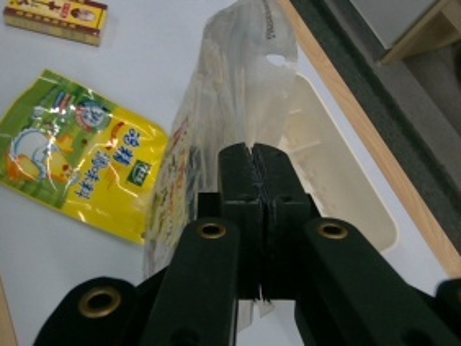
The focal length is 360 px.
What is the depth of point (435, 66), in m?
1.674
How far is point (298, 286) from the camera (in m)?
0.076
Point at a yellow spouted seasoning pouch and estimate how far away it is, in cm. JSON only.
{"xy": [72, 152], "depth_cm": 40.1}
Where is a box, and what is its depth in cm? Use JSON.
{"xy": [41, 10], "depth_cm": 46.3}
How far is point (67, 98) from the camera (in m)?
0.414
